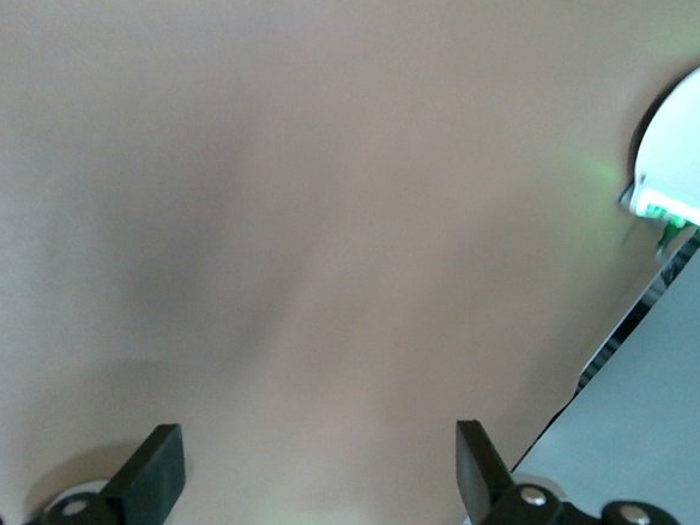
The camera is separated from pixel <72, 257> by 0.319 m.
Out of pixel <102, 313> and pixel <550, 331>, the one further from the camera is pixel <550, 331>.
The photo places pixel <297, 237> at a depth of 0.378 m.
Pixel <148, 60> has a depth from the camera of 0.273 m.
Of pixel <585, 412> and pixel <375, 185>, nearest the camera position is pixel <375, 185>.
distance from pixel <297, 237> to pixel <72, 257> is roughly 0.161 m
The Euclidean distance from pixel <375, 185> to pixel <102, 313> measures 0.233 m.
